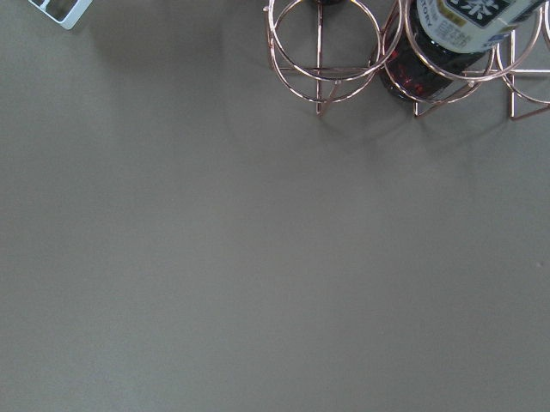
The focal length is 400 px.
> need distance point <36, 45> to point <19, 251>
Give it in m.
0.195 meters
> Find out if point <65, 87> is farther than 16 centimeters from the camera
yes
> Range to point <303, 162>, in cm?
37.1 centimeters
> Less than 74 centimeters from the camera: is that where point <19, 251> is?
yes
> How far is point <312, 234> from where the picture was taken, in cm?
37.1 centimeters
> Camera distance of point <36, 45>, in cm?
37.6 centimeters
